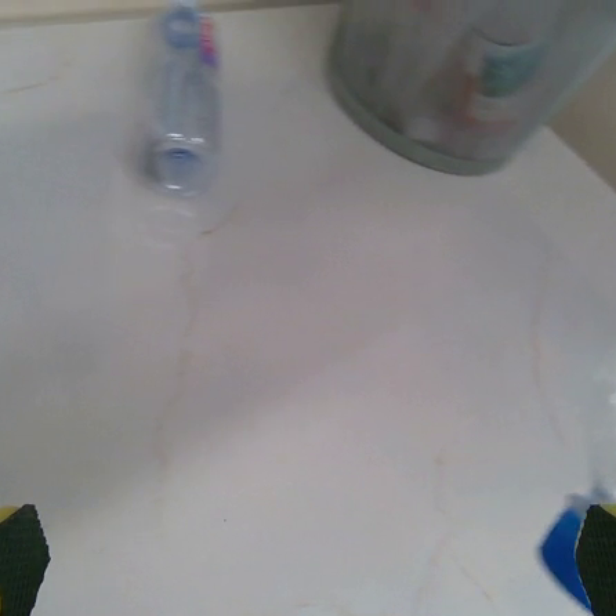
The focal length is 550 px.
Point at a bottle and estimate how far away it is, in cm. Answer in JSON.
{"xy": [180, 155], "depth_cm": 34.1}
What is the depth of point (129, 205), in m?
0.357
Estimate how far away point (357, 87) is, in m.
0.471
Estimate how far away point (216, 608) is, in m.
0.250
